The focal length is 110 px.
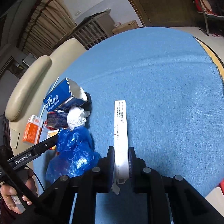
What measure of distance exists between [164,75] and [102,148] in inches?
6.74

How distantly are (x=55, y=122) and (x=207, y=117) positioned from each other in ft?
0.87

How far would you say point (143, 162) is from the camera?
8.4cm

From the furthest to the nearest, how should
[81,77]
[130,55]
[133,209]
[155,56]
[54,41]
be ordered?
[54,41] > [81,77] > [130,55] > [155,56] > [133,209]

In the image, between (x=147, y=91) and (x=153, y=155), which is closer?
(x=153, y=155)

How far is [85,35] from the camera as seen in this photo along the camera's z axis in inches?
65.13

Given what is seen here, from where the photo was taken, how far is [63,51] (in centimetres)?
70.5

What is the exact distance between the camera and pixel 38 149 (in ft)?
0.43

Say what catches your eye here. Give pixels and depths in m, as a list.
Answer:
- thin white box (120, 138): 0.114 m

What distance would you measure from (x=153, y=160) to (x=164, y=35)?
1.154 ft

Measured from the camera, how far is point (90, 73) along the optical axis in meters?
0.31

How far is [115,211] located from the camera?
10.2cm

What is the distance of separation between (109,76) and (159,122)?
0.556ft

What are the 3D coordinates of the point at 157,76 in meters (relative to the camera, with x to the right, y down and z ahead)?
(0.083, -0.068, 0.178)

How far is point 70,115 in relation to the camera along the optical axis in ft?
0.60

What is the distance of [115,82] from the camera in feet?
0.75

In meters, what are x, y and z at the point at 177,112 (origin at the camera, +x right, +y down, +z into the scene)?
(0.092, -0.001, 0.129)

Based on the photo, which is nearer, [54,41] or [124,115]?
[124,115]
